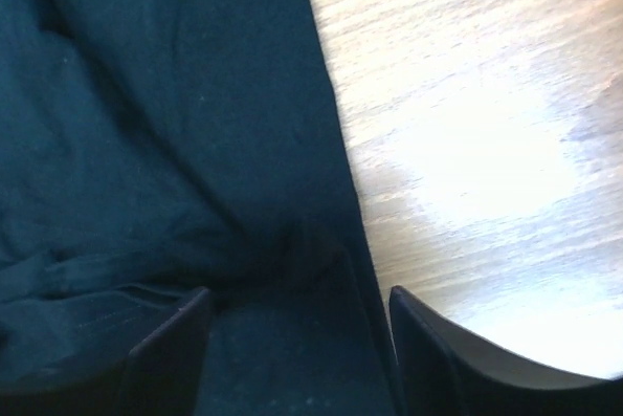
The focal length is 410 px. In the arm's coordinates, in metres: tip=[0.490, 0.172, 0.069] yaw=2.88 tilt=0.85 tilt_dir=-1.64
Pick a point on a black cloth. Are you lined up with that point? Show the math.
Black cloth: at (161, 158)
Where the gripper would land, going straight down: (320, 280)
Gap right in the image ≈ -0.077 m
Gap up in the image ≈ 0.059 m
Image right, in the arm's axes = (cos(yaw), sin(yaw)) = (cos(2.88), sin(2.88)) = (-0.966, 0.259)
Image up, in the arm's axes = (-sin(yaw), cos(yaw)) = (-0.259, -0.966)
Move = gap right * image right + gap up * image up = -0.077 * (-0.966, 0.259) + 0.059 * (-0.259, -0.966) = (0.059, -0.077) m
New position = tip + move = (0.490, 0.172) + (0.059, -0.077) = (0.549, 0.095) m
Distance to move = sqrt(0.059^2 + (-0.077)^2) = 0.097 m
Lined up (within 0.02 m)? 0.097 >= 0.02, so no
